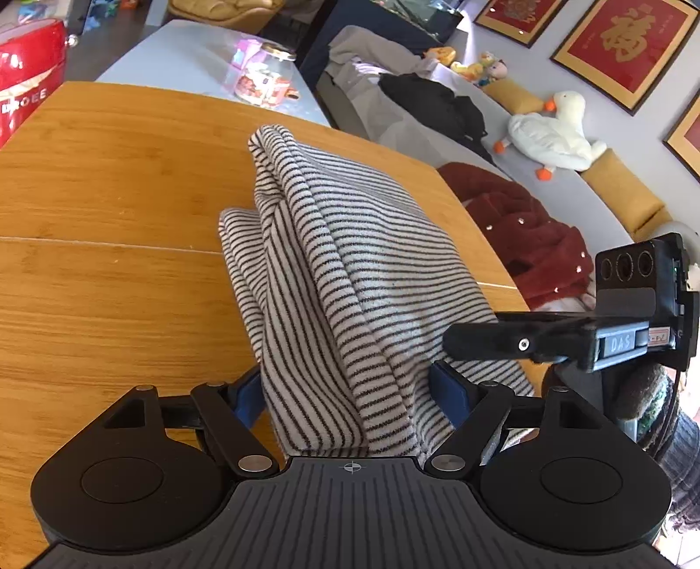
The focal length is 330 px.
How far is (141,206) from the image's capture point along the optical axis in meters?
0.187

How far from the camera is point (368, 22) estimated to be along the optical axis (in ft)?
5.923

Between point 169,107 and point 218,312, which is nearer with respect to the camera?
point 218,312

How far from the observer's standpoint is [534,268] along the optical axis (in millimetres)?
678

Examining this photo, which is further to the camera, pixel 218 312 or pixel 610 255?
pixel 610 255

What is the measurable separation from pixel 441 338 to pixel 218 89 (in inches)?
30.12

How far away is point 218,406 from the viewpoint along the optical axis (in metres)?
0.081

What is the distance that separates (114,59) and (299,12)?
10.304 ft

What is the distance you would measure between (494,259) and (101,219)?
45.0 centimetres

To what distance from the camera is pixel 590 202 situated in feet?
3.741

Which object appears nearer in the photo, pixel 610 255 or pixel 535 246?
pixel 610 255

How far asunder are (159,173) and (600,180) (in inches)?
66.30

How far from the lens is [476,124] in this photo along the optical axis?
4.106 ft

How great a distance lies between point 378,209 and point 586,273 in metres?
0.846

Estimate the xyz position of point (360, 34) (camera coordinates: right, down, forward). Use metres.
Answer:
(0.064, -1.759, 1.752)

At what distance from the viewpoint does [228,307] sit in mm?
180

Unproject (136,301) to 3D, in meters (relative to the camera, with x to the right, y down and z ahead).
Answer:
(-0.115, 0.006, 0.149)

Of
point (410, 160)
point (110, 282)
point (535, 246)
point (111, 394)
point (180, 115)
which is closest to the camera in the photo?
point (111, 394)

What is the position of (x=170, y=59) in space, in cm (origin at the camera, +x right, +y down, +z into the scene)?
(-49.7, -63.8, 63.2)

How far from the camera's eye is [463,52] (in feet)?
6.455

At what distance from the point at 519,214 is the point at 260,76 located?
764 millimetres

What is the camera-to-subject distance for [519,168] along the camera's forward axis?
1.392 metres

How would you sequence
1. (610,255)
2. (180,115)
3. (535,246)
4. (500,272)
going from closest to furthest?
1. (610,255)
2. (180,115)
3. (500,272)
4. (535,246)
